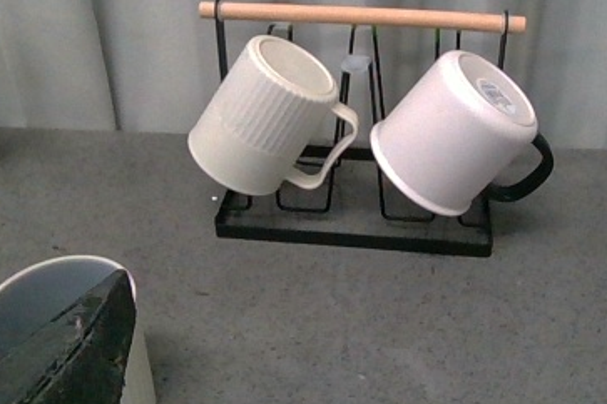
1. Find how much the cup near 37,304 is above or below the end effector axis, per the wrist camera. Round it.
Estimate: 20 cm down.
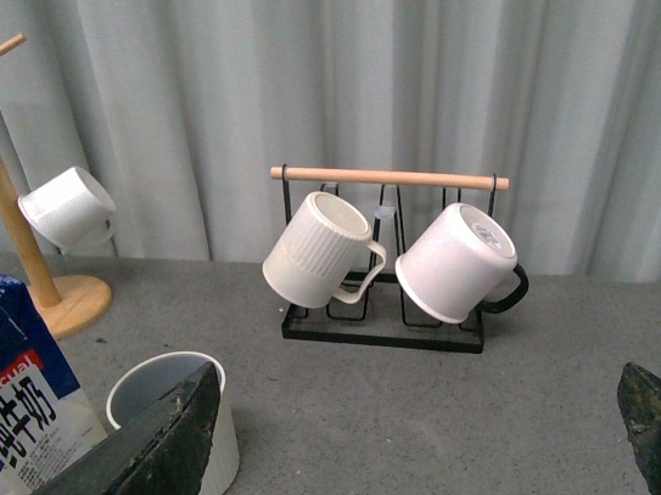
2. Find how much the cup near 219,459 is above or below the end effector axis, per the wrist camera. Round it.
Estimate: 24 cm down.
